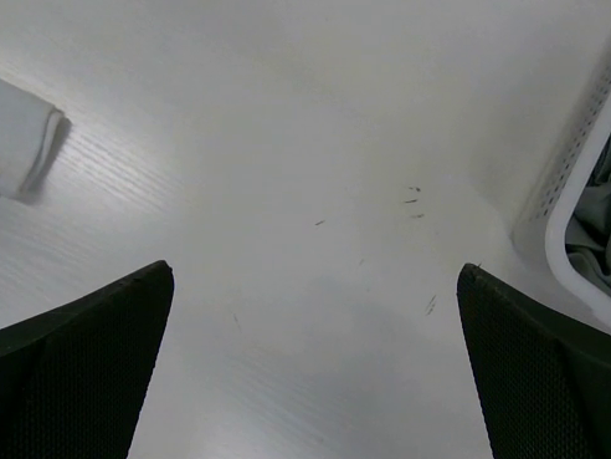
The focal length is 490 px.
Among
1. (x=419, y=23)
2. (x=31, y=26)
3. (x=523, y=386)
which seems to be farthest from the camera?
(x=419, y=23)

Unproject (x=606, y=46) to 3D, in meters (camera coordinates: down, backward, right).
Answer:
(-0.176, -0.443, 0.289)

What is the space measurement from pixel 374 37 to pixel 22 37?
26.4cm

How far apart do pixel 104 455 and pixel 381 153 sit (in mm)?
329

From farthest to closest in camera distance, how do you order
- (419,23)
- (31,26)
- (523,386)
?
(419,23)
(31,26)
(523,386)

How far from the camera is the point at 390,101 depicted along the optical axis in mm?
402

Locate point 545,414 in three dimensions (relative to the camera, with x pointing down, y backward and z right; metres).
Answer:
(0.033, -0.086, 0.043)

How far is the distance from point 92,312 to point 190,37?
1.036 ft

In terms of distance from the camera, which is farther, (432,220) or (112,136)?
(432,220)

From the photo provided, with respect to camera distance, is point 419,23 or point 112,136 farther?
point 419,23

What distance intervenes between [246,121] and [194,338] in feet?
0.55

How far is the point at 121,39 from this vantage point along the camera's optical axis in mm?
360

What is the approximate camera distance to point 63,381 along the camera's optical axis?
9.3 cm

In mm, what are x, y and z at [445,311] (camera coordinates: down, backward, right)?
(69, -410, 118)

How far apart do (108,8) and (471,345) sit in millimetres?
355

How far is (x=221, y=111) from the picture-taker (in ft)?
1.23

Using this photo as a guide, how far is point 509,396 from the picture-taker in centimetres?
10.4

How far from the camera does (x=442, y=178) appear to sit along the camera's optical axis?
1.347ft

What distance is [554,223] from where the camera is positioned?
0.32 metres

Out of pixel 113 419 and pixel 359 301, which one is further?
pixel 359 301

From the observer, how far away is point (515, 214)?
1.391 feet

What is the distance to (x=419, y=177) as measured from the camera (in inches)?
16.00

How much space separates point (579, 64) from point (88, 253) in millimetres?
457
